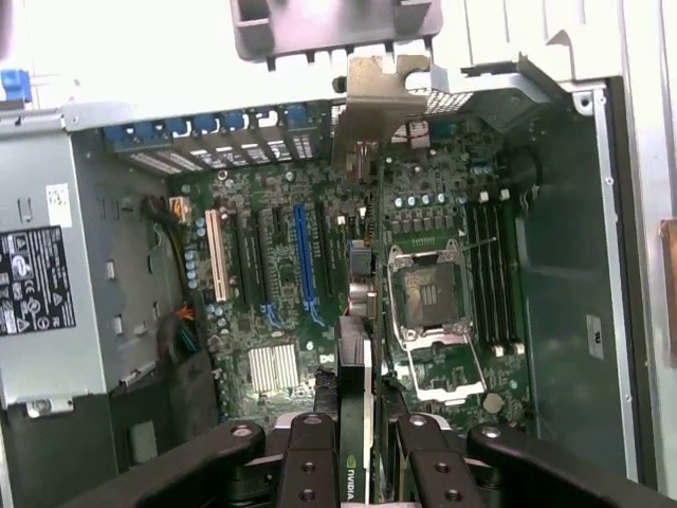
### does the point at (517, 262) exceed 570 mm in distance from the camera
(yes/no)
no

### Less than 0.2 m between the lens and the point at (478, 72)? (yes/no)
no

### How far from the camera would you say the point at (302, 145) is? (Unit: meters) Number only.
0.339

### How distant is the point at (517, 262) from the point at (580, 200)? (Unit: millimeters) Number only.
127

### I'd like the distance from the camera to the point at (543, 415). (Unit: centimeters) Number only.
39.3

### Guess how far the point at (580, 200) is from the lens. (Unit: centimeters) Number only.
28.7

